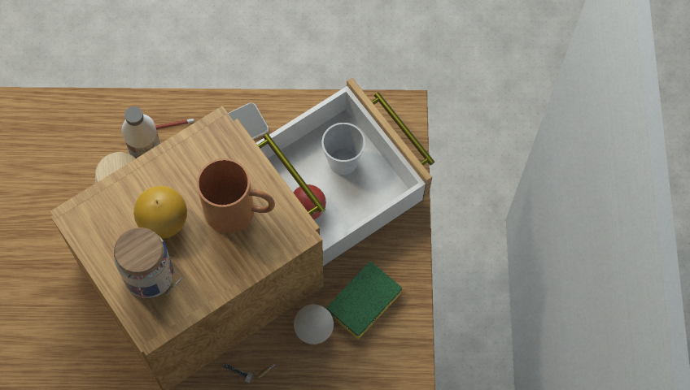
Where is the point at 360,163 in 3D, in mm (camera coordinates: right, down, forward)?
(27, -56, 2162)

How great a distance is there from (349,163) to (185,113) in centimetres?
33.9

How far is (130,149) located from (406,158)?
18.74 inches

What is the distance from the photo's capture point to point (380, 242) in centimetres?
212.5

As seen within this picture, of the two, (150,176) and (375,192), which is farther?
(375,192)

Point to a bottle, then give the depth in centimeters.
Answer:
(139, 132), 204.0 centimeters

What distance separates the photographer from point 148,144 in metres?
2.07

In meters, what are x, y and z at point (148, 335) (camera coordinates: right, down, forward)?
(-0.294, 0.211, 1.816)

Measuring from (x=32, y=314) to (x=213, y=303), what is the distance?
1.339 feet

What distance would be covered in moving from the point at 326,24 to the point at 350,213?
3.458ft

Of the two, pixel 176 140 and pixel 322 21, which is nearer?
pixel 176 140

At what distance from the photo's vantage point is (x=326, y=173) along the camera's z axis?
2.15 meters

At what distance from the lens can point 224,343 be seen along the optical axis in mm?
2003

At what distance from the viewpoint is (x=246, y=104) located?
2218 mm

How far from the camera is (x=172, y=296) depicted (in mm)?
1841

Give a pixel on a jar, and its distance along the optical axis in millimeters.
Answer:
(143, 262), 1741 millimeters

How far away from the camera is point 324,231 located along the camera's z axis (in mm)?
2112

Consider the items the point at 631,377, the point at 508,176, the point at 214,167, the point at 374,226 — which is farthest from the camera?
the point at 508,176

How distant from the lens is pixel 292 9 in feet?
10.13
